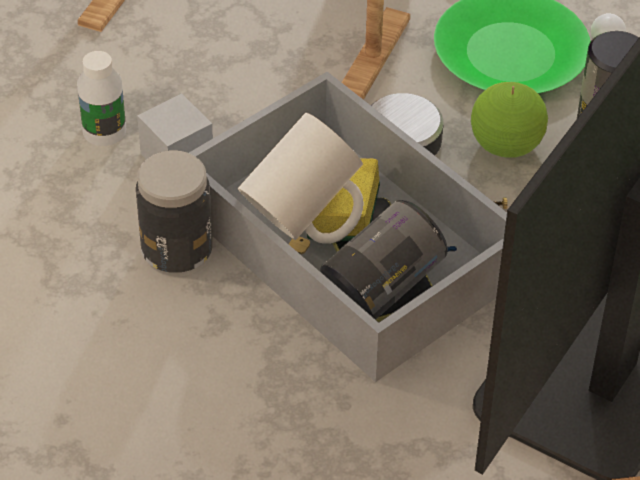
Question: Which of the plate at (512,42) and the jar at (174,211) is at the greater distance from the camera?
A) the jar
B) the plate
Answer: B) the plate

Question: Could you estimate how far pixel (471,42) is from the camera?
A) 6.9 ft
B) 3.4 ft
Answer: A) 6.9 ft

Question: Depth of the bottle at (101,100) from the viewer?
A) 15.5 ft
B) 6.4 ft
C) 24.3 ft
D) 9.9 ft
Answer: B) 6.4 ft

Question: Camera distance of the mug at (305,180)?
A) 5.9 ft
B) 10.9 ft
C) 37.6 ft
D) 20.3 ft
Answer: A) 5.9 ft

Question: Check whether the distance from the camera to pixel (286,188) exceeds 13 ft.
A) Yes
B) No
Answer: B) No

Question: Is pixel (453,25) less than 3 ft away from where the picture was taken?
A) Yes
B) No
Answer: B) No

